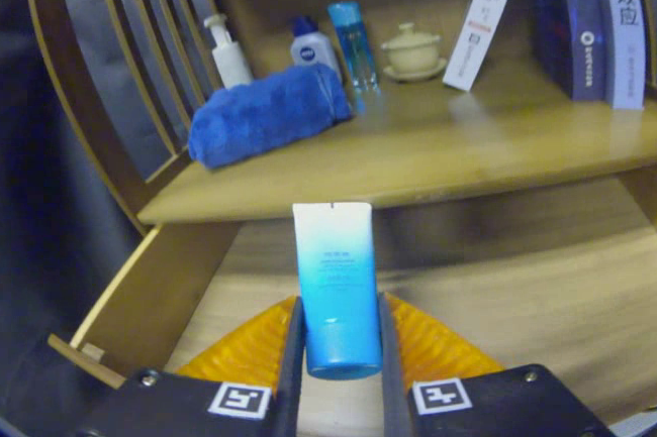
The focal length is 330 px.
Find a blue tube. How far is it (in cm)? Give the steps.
Pixel: (332, 224)
Endpoints: (300, 293), (375, 287)
Size in the image = sqrt((375 - 300)^2 + (293 - 287)^2) = 75 px
Real size ≈ 3.1 cm
Distance from the camera = focal length * real size / size in the image = 330 * 3.1 / 75 = 13.6 cm
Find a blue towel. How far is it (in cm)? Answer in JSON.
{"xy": [274, 110], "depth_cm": 30.5}
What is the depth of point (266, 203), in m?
0.245
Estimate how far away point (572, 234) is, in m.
0.260
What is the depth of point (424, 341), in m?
0.100
